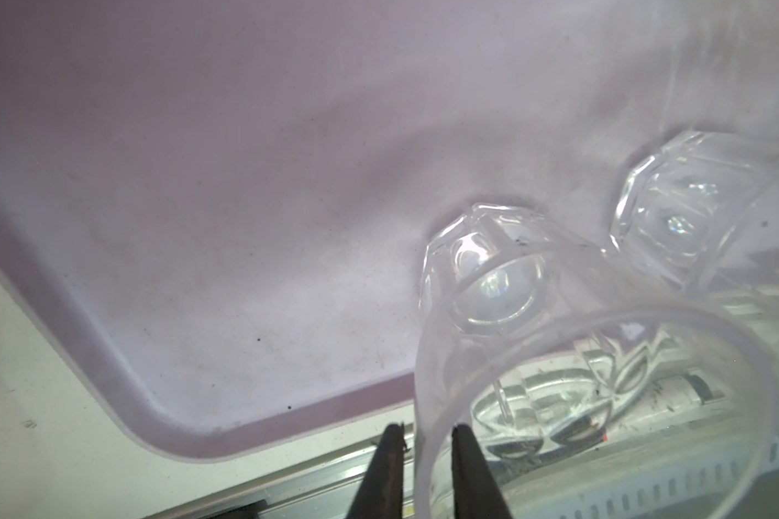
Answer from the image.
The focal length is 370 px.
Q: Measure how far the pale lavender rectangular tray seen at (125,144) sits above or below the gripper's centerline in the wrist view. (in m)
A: In the tool frame, the up-or-down offset from the tool line to the pale lavender rectangular tray seen at (125,144) is 0.058 m up.
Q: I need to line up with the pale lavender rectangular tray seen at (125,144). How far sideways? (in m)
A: I need to move sideways to line up with the pale lavender rectangular tray seen at (125,144), and the move is 0.102 m to the left.
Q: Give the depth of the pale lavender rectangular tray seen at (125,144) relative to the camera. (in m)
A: The distance between the lens and the pale lavender rectangular tray seen at (125,144) is 0.127 m.
